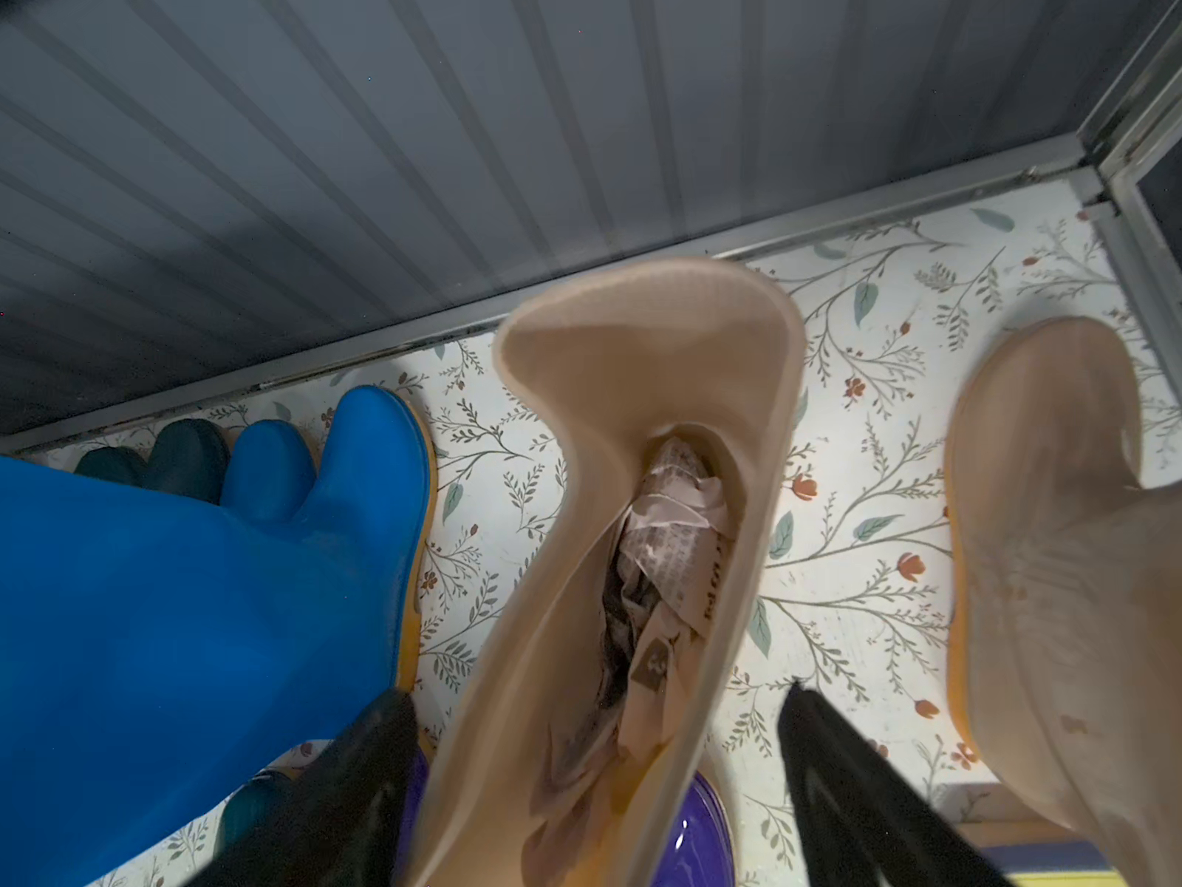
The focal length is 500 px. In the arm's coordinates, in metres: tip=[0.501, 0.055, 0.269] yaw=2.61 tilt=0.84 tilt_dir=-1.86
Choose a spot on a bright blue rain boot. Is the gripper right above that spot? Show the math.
Bright blue rain boot: pixel (151, 636)
Going straight down, the gripper lands at: (706, 655)
Error right in the image ≈ -0.227 m
Error up in the image ≈ 0.010 m
Image right, in the arm's axes = (cos(yaw), sin(yaw)) = (cos(2.61), sin(2.61)) = (-0.862, 0.507)
Image up, in the arm's axes = (-sin(yaw), cos(yaw)) = (-0.507, -0.862)
Move = error right · image right + error up · image up = -0.227 · (-0.862, 0.507) + 0.010 · (-0.507, -0.862) = (0.191, -0.124) m
New position = tip + move = (0.501, 0.055) + (0.191, -0.124) = (0.692, -0.069) m
Distance to move = √(0.191² + (-0.124)²) = 0.228 m
Lined up (within 0.02 m)? 0.228 ≥ 0.02, so no
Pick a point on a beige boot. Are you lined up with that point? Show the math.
Beige boot: pixel (1140, 685)
Going straight down, the gripper lands at: (706, 655)
Error right in the image ≈ 0.146 m
Error up in the image ≈ 0.000 m
Image right, in the arm's axes = (cos(yaw), sin(yaw)) = (cos(2.61), sin(2.61)) = (-0.862, 0.507)
Image up, in the arm's axes = (-sin(yaw), cos(yaw)) = (-0.507, -0.862)
Move = error right · image right + error up · image up = 0.146 · (-0.862, 0.507) + 0.000 · (-0.507, -0.862) = (-0.126, 0.074) m
New position = tip + move = (0.501, 0.055) + (-0.126, 0.074) = (0.375, 0.129) m
Distance to move = √((-0.126)² + 0.074²) = 0.146 m
Lined up (within 0.02 m)? 0.146 ≥ 0.02, so no
